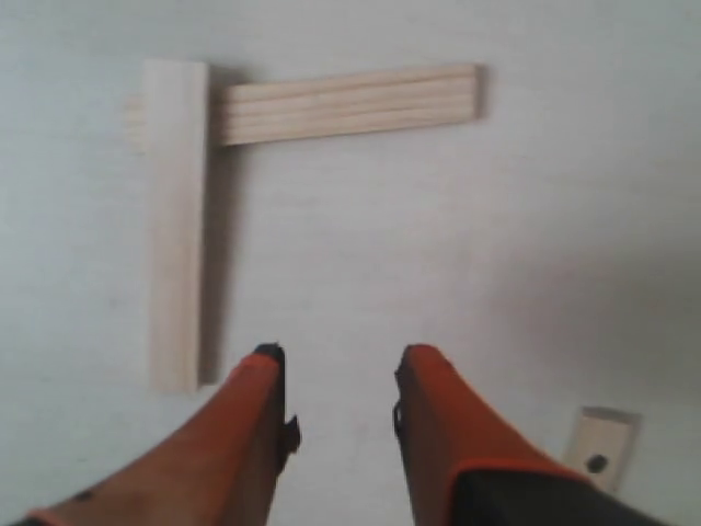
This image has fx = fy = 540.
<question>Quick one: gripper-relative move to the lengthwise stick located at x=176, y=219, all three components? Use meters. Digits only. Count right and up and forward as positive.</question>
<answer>-0.053, 0.019, 0.060</answer>
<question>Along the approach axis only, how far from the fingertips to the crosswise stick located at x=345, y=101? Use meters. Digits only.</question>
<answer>0.073</answer>
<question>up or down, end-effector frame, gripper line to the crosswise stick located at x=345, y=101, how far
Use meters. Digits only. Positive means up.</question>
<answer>0.053</answer>
